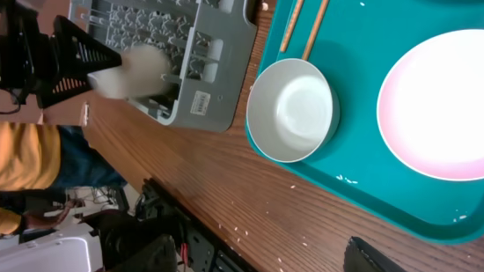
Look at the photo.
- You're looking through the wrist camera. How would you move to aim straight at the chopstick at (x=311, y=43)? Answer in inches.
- Right by 2.5in, up by 1.6in
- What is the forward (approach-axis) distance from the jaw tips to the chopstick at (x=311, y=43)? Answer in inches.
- 12.1in
